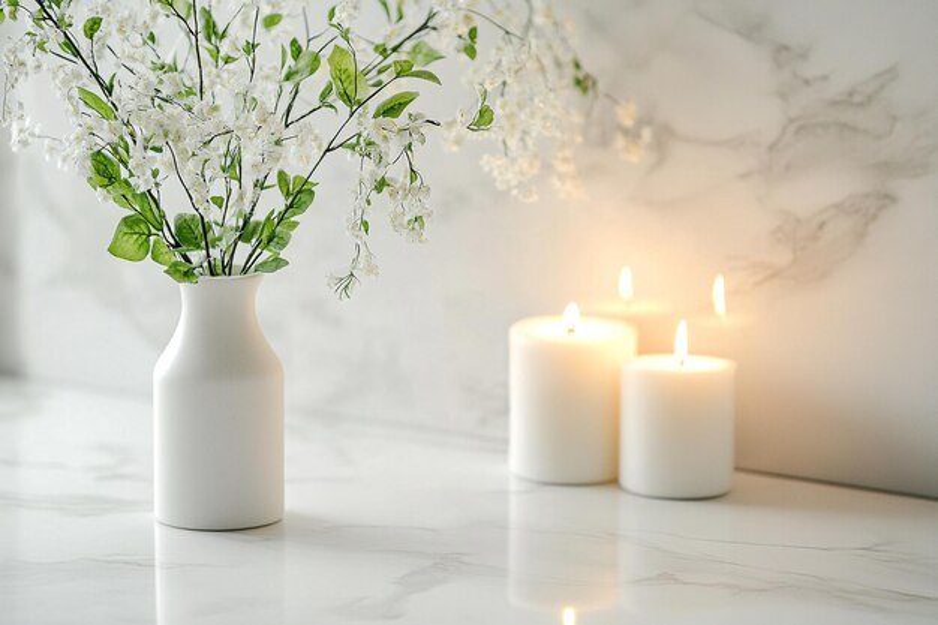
[request] How wide is the white ceramic vase, for grasping purposes? (in m)
[reply] 0.09 metres.
[request] The lit candle @ (678, 423) is how far from the green leaf @ (346, 77)? (in m)
[reply] 0.37 metres.
[request] Teleop here, how wide is the lit candle @ (678, 423) so I can set the jaws? (in m)
[reply] 0.08 metres.
